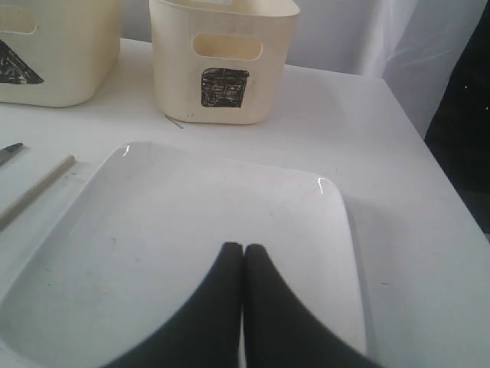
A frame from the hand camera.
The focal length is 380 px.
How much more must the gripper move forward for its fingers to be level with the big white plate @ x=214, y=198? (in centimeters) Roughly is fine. Approximately 24 cm.
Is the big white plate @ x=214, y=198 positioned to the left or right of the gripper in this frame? Confirmed: left.
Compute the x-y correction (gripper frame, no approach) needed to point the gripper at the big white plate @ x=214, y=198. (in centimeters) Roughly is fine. You'd move 3 cm left and 9 cm down.
